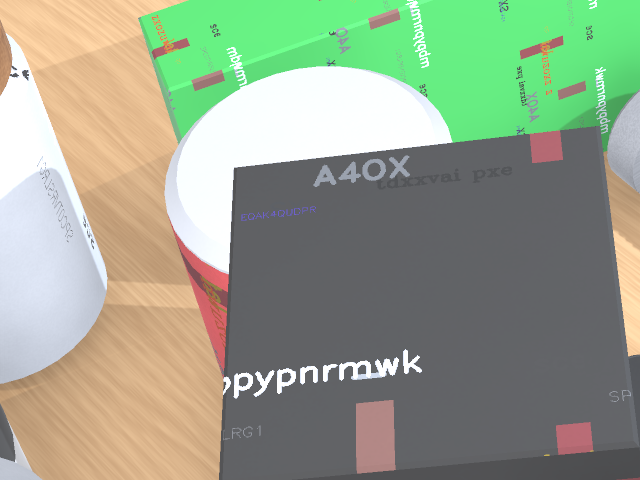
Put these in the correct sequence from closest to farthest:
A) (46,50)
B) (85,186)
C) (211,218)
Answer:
(211,218)
(85,186)
(46,50)

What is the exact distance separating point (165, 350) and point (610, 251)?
11.08 inches

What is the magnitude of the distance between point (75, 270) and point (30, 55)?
0.140 meters

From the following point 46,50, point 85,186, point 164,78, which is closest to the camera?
point 164,78

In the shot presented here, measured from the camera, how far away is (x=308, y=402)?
33.9 centimetres

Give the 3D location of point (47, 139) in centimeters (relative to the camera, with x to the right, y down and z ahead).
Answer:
(-7.8, -2.9, 57.3)

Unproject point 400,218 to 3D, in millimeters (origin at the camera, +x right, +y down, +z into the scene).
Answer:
(15, -4, 363)

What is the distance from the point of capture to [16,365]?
601 millimetres

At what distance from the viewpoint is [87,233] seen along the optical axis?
60.8 cm

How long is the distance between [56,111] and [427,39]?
0.551 ft

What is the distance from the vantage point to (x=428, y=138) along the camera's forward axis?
0.497 meters

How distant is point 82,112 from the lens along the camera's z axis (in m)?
0.688

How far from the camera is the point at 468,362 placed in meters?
0.338

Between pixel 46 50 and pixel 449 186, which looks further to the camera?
pixel 46 50

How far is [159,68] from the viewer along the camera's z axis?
1.860 feet

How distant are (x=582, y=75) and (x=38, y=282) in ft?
0.575

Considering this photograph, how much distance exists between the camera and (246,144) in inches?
19.96

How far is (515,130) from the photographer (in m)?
0.614

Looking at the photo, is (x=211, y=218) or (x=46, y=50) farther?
(x=46, y=50)

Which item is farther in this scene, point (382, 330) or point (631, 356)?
point (631, 356)

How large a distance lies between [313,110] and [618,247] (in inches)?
5.45

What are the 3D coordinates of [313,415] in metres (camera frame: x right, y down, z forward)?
(-0.001, 0.030, 0.337)

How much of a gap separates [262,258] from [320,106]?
15.4cm
